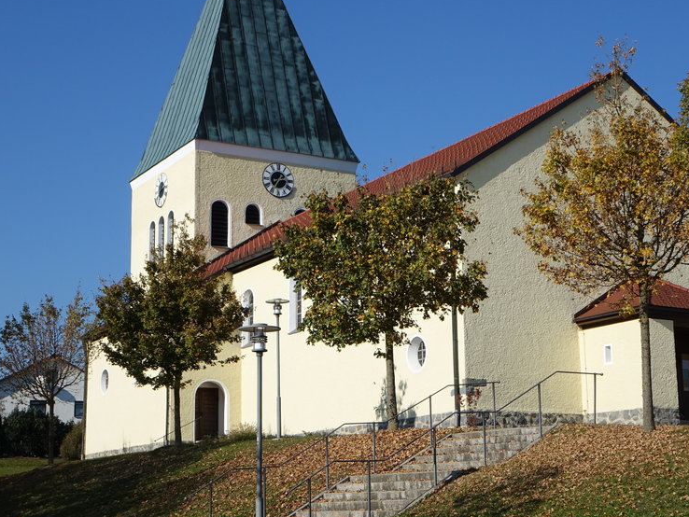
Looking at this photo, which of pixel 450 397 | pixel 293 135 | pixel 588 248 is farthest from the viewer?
pixel 293 135

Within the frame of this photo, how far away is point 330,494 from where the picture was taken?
62.4 feet

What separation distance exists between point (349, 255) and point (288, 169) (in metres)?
20.2

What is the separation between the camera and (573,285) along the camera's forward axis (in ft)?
67.2

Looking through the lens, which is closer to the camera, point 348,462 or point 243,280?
point 348,462

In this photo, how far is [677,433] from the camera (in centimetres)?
1803

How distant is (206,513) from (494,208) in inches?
425

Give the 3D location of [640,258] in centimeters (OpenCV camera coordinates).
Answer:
(528, 1, 1886)

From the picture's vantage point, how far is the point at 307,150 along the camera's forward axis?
42994mm

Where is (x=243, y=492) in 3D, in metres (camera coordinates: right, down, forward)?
(-2.03, 4.69, 21.38)

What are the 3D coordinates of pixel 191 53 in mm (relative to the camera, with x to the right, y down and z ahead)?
(-6397, -8594, 44729)

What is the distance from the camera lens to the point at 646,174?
1886 centimetres

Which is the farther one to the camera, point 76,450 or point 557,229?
point 76,450

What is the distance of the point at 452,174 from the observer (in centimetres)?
2556

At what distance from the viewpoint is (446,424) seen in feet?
80.2

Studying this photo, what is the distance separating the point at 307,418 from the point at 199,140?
46.1 ft

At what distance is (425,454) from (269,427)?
44.0 ft

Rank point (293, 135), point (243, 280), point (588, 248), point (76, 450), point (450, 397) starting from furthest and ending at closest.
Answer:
point (76, 450), point (293, 135), point (243, 280), point (450, 397), point (588, 248)

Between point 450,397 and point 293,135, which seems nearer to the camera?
point 450,397

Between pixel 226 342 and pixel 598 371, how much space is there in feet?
35.6

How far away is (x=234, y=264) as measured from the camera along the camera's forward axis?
35289mm

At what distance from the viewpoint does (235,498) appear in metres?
21.0

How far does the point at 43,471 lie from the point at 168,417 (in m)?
4.24
